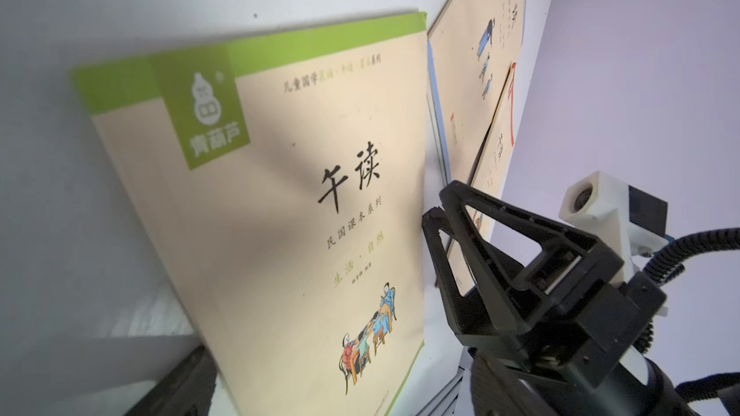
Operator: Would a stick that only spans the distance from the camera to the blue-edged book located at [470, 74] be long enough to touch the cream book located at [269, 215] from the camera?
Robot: yes
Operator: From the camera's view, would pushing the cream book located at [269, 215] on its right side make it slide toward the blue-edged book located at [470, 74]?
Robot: no
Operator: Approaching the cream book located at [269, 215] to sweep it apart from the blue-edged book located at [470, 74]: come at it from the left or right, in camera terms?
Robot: right
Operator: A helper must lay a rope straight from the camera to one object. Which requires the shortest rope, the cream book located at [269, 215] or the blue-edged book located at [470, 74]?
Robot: the cream book
